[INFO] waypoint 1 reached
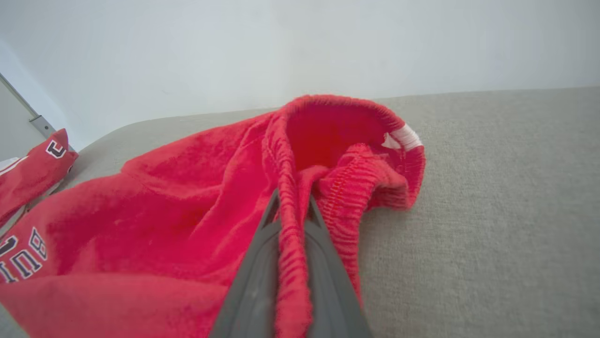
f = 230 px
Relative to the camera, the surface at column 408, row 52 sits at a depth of 381 mm.
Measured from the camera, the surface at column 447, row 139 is 190 mm away.
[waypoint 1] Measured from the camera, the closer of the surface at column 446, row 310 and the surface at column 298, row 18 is the surface at column 446, row 310.
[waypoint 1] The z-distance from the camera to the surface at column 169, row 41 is 497 mm.
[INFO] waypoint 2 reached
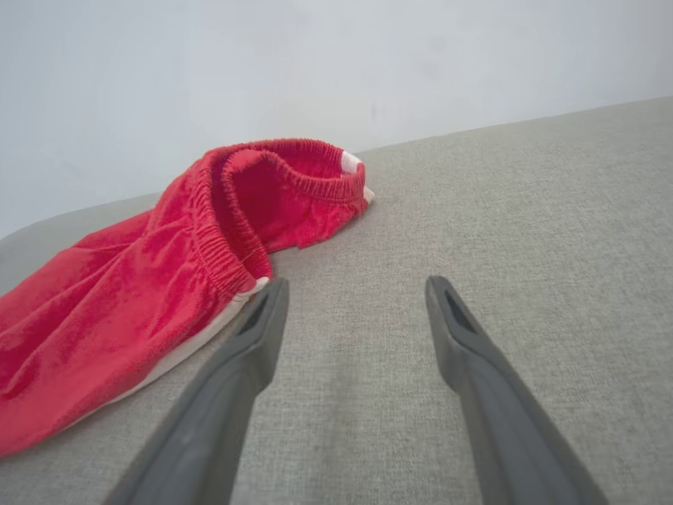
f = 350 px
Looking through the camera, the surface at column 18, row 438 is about 172 mm away.
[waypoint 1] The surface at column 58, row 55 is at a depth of 610 mm.
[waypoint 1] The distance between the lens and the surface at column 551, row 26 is 298 mm.
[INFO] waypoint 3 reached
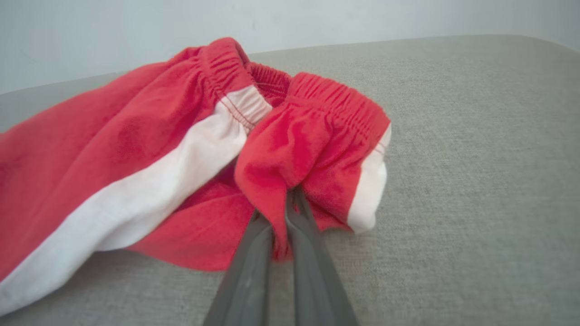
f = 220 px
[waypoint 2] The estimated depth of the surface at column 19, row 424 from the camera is 177 mm.
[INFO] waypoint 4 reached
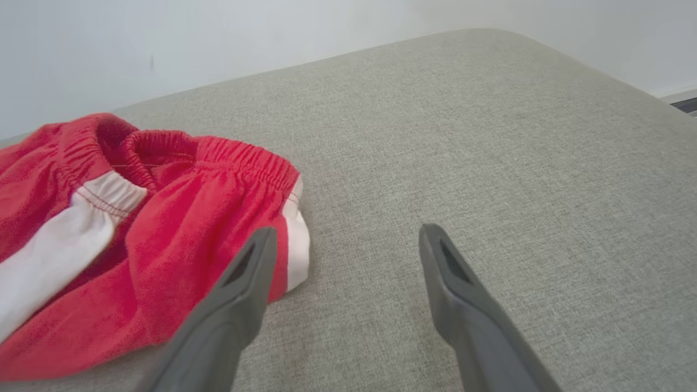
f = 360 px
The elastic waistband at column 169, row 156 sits 171 mm from the camera.
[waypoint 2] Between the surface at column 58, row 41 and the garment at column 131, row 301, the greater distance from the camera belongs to the surface at column 58, row 41.
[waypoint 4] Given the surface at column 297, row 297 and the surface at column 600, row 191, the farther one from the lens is the surface at column 600, row 191.
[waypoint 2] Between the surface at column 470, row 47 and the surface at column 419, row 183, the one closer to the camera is the surface at column 419, row 183.
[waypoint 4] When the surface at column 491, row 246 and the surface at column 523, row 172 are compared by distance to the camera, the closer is the surface at column 491, row 246.
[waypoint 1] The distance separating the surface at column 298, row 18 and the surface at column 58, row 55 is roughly 725 mm.
